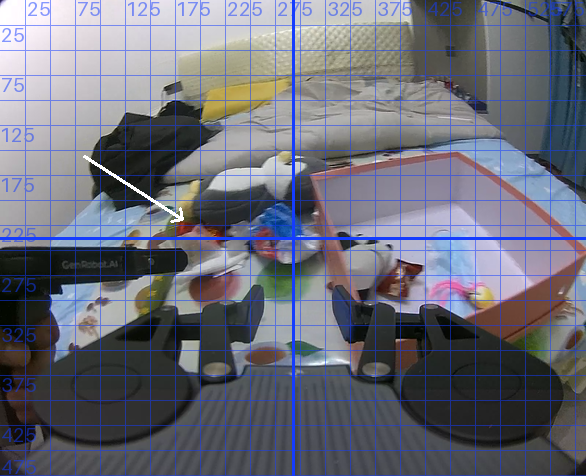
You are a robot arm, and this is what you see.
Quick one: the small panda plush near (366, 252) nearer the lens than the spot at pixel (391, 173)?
yes

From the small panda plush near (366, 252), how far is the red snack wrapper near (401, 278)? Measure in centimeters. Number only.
6.4

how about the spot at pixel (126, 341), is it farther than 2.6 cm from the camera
yes

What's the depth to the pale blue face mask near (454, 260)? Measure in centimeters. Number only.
36.9

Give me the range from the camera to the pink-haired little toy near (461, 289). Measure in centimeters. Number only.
32.7

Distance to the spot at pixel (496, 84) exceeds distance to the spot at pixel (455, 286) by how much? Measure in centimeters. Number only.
100.7

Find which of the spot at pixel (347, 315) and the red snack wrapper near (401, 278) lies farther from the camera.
red snack wrapper near (401, 278)

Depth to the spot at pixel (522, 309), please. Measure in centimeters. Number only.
19.5

